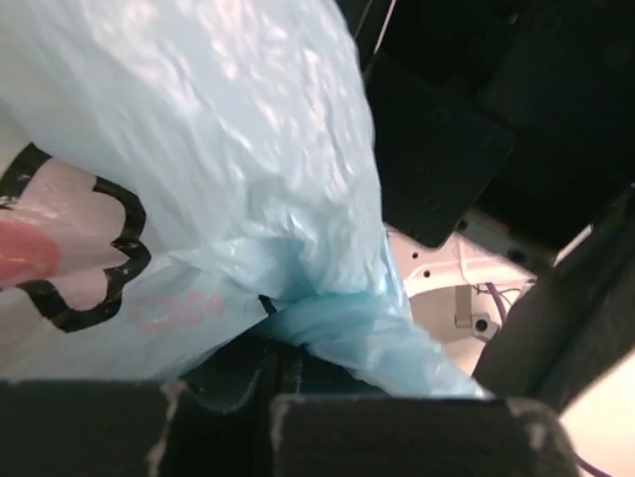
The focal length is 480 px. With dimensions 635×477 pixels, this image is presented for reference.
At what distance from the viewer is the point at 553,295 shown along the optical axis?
106 millimetres

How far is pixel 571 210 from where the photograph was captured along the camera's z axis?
131mm

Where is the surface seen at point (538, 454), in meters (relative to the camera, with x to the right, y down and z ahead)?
(0.014, 0.014, 0.031)

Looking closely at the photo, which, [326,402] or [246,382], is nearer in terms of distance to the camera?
[326,402]

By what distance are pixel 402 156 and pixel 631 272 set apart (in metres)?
0.063

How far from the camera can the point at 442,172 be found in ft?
0.424

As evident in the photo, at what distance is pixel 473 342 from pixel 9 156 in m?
0.996

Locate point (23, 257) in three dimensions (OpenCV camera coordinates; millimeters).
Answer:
(-54, 4, 87)

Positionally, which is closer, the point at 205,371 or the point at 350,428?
the point at 350,428

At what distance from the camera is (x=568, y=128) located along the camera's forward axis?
0.356 ft

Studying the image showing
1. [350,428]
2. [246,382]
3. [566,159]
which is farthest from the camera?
[566,159]

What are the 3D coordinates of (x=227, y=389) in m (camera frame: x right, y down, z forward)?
(-0.014, 0.024, 0.076)

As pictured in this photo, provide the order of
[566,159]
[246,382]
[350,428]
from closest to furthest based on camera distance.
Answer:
1. [350,428]
2. [246,382]
3. [566,159]

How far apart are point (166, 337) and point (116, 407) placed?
0.062 m

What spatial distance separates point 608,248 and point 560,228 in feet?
0.146

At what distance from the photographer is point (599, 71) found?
0.323 ft

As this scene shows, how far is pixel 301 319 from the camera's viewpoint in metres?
0.101

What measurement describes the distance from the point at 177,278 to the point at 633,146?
101 mm

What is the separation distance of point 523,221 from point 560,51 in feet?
0.168

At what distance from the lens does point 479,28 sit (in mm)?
107

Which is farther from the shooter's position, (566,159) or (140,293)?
(566,159)

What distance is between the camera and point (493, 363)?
11.9cm

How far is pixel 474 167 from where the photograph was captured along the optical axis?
0.408ft
